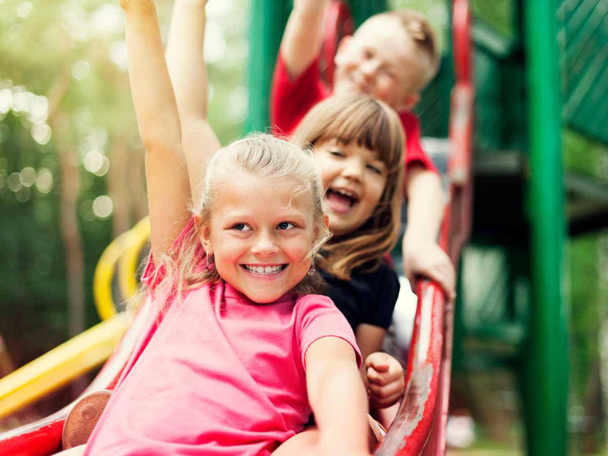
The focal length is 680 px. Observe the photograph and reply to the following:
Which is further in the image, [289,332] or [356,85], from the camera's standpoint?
[356,85]

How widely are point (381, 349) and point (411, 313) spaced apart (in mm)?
720

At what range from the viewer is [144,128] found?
4.28 feet

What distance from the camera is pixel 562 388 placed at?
3293mm

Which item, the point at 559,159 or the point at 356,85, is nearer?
the point at 356,85

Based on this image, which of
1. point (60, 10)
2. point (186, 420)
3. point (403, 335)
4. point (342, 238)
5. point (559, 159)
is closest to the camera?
point (186, 420)

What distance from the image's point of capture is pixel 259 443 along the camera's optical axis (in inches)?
40.9

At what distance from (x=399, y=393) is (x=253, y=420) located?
14.7 inches

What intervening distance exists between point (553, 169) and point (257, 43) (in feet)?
5.42

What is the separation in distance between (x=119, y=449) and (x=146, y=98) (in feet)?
2.12

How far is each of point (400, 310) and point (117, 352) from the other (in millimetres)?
973

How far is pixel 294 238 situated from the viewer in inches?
45.8

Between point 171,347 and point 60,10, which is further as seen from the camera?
point 60,10

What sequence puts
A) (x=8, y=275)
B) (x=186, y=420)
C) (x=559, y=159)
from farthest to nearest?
(x=8, y=275) > (x=559, y=159) > (x=186, y=420)

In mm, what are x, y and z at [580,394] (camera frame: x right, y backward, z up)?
(7201, -17734, -4329)

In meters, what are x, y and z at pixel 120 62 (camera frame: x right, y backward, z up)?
(-3.32, -12.34, 2.99)

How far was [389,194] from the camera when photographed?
1796 mm

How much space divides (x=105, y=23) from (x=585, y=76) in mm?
9442

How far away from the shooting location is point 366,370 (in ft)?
4.56

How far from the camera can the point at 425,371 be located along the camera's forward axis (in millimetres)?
1333

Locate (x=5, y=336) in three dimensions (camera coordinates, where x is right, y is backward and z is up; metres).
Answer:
(-5.70, -13.02, -2.08)

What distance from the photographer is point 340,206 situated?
173 cm

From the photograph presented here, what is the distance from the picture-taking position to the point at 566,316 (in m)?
3.48
